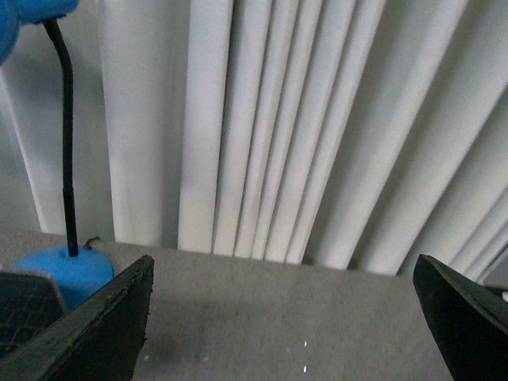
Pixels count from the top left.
To grab the blue gooseneck lamp at (80, 270), do I steer left or right? Answer in a sentence.
I'm going with left.
Approach-axis distance from fingertips to the blue gooseneck lamp at (80, 270), please. Tell me briefly.
0.241 m or so.
